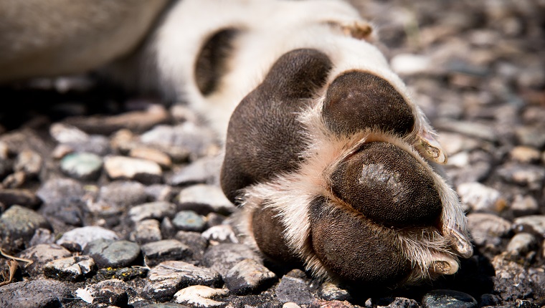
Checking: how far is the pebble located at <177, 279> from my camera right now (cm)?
22.6cm
